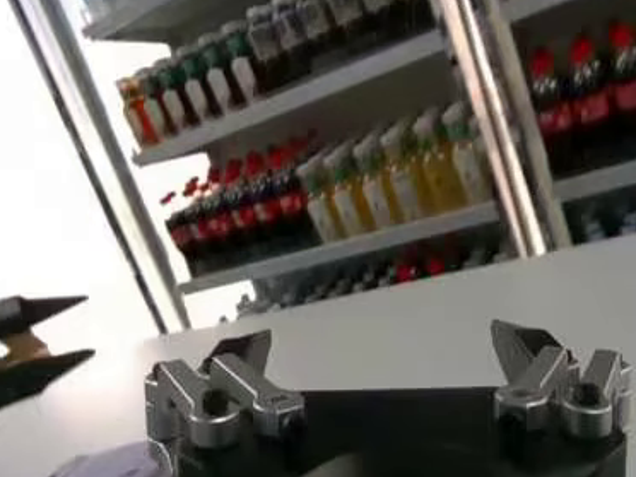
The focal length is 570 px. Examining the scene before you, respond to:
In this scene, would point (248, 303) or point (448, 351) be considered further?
point (248, 303)

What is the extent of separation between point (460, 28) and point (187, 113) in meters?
0.772

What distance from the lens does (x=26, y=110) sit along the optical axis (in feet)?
8.319

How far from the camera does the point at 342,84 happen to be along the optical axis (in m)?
1.214

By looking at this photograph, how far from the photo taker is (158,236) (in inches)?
95.90

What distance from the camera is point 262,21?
4.266ft

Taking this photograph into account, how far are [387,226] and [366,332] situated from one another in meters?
0.684

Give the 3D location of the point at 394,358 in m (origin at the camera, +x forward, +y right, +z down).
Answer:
(0.528, 0.072, 0.111)

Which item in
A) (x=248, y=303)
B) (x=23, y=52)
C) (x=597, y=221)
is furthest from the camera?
(x=23, y=52)

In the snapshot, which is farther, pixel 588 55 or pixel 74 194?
pixel 74 194

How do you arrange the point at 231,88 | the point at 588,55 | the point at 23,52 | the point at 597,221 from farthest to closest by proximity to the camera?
the point at 23,52, the point at 231,88, the point at 597,221, the point at 588,55

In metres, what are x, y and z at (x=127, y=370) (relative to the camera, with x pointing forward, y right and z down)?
(0.812, -0.260, 0.180)

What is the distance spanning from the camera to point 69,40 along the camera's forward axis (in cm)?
228.9

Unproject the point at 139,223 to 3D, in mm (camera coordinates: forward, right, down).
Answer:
(2456, -745, -67)

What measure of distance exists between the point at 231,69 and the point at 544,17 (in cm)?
74.7

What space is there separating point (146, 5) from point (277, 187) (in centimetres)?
59.2

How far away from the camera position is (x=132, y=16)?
1.510 metres

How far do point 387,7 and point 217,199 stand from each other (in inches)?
24.57

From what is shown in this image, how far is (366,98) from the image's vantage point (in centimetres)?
150.1

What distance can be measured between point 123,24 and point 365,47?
0.718m

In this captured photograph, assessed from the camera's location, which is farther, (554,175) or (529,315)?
(554,175)

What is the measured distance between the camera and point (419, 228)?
1.215m

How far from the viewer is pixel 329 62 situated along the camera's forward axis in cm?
126.2
